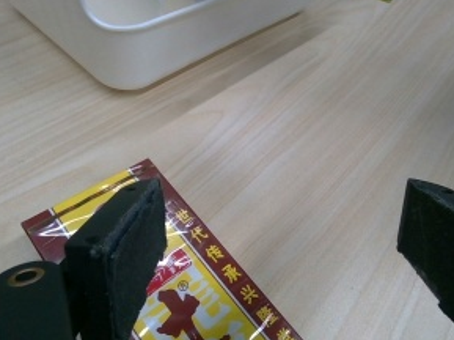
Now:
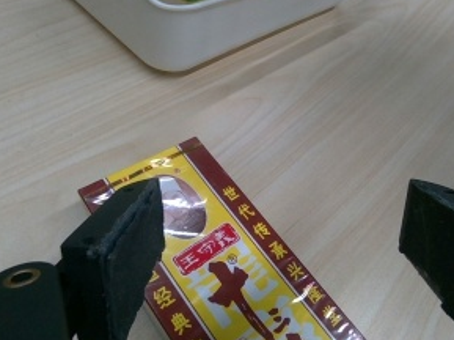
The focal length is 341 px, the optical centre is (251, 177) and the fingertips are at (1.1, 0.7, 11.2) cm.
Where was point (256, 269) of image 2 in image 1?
[208, 295]
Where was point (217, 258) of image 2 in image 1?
[167, 286]
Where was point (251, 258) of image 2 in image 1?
[203, 283]
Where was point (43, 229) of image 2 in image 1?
out of view
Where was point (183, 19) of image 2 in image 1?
[133, 39]
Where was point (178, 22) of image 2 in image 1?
[129, 43]
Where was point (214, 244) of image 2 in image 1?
[164, 271]
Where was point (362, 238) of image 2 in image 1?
[325, 251]
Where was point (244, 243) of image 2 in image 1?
[196, 268]
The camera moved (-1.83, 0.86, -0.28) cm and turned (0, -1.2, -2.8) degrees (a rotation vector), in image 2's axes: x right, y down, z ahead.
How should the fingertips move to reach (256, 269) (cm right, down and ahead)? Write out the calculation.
Same point in image 1: (208, 295)
Lens distortion: small
With the camera's turn undone = (208, 295) rotated by (0, 1.2, 2.8) degrees = (210, 293)
Shift in x = 210 − 256 = -46 px
Pixels from centre = 210 − 251 = -41 px
Depth = (focal length × move right − pixels from centre × move ahead) / shift = (341 × (-1.83) − (-41) × (-0.28)) / (-46) = (-624.03 − 11.48) / (-46) = -635.51 / (-46) = 13.8 cm
Right of the camera = (x − centre x) × depth / focal length = (256 − 251) × 13.8 / 341 = 0.2 cm
Down from the camera = (y − centre y) × depth / focal length = (269 − 177) × 13.8 / 341 = 3.7 cm
From the fingertips = (right, down, depth) − fingertips = (0.2, 3.7, 13.8) − (1.1, 0.7, 11.2) = (-0.9, 3.0, 2.6) cm
Between the fingers? no
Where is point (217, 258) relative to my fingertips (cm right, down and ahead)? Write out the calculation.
Same point in image 1: (167, 286)
Lens distortion: small
With the camera's turn undone = (167, 286) rotated by (0, 1.2, 2.8) degrees = (169, 281)
Shift in x = 169 − 217 = -48 px
Pixels from centre = 169 − 251 = -82 px
Depth = (focal length × move right − pixels from centre × move ahead) / shift = (341 × (-1.83) − (-82) × (-0.28)) / (-48) = (-624.03 − 22.96) / (-48) = -646.99 / (-48) = 13.5 cm
Right of the camera = (x − centre x) × depth / focal length = (217 − 251) × 13.5 / 341 = -1.3 cm
Down from the camera = (y − centre y) × depth / focal length = (258 − 177) × 13.5 / 341 = 3.2 cm
From the fingertips = (right, down, depth) − fingertips = (-1.3, 3.2, 13.5) − (1.1, 0.7, 11.2) = (-2.4, 2.5, 2.3) cm
Between the fingers? no
